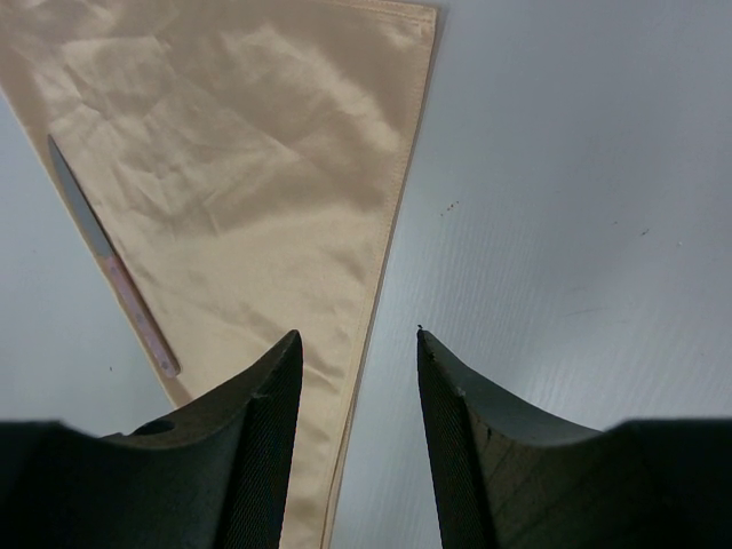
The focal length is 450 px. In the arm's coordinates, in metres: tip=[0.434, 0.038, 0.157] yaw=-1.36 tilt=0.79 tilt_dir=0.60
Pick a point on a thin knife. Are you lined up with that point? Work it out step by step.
Thin knife: pixel (97, 239)
Where the gripper would land if it went straight down: (441, 275)
Offset right in the picture ≈ -0.300 m
Offset up in the picture ≈ 0.016 m
Picture right, in the arm's axes = (cos(yaw), sin(yaw)) = (cos(-1.36), sin(-1.36)) = (0.209, -0.978)
Picture up, in the arm's axes = (-sin(yaw), cos(yaw)) = (0.978, 0.209)
Move = offset right × picture right + offset up × picture up = -0.300 × (0.209, -0.978) + 0.016 × (0.978, 0.209) = (-0.047, 0.297) m
Target = tip + move = (0.434, 0.038) + (-0.047, 0.297) = (0.387, 0.335) m
Distance to move = √((-0.047)² + 0.297²) = 0.301 m
Lined up (within 0.02 m)? 0.301 ≥ 0.02, so no
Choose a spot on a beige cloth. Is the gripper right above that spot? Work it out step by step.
Beige cloth: pixel (235, 134)
Where the gripper would land if it went straight down: (441, 275)
Offset right in the picture ≈ -0.150 m
Offset up in the picture ≈ 0.094 m
Picture right, in the arm's axes = (cos(yaw), sin(yaw)) = (cos(-1.36), sin(-1.36)) = (0.209, -0.978)
Picture up, in the arm's axes = (-sin(yaw), cos(yaw)) = (0.978, 0.209)
Move = offset right × picture right + offset up × picture up = -0.150 × (0.209, -0.978) + 0.094 × (0.978, 0.209) = (0.061, 0.166) m
Target = tip + move = (0.434, 0.038) + (0.061, 0.166) = (0.495, 0.204) m
Distance to move = √(0.061² + 0.166²) = 0.177 m
Lined up (within 0.02 m)? 0.177 ≥ 0.02, so no
